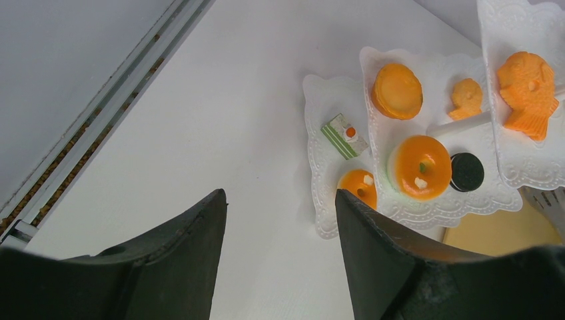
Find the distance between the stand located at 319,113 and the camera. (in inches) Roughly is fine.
About 17 inches.
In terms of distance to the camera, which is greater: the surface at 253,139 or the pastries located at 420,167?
Looks like the surface at 253,139.
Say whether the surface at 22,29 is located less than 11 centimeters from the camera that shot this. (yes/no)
No
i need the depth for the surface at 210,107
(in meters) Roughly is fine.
It's about 0.41 meters away.
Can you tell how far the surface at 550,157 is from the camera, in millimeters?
Maybe 204 millimeters.
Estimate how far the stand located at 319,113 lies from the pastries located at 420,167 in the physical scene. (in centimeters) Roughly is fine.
Somewhere around 19 centimeters.
